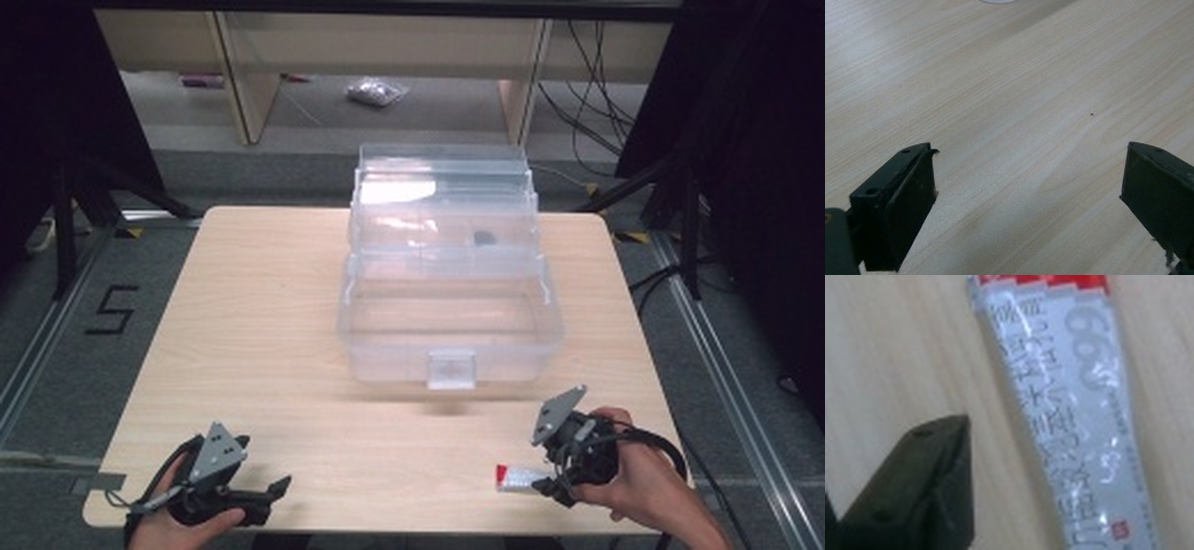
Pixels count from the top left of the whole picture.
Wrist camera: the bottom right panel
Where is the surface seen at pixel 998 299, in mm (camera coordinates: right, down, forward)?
(-2, -26, 141)

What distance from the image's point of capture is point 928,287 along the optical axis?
0.490ft

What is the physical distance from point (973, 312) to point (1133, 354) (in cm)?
4.0

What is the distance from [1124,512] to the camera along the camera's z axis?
132mm

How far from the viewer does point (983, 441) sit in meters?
0.147

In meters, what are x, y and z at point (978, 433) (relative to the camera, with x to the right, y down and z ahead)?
(-0.007, 0.005, 0.147)

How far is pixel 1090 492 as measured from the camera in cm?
13.4

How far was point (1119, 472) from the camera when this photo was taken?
0.134 metres

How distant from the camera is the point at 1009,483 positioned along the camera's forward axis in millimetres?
146

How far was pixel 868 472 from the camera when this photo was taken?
0.147 m

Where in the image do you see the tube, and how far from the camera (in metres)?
(1077, 430), 0.138 metres

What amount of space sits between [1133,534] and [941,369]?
0.059m

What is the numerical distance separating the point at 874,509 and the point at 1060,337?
7.7 centimetres

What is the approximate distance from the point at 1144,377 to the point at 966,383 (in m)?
0.043

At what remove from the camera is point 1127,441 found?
135 mm
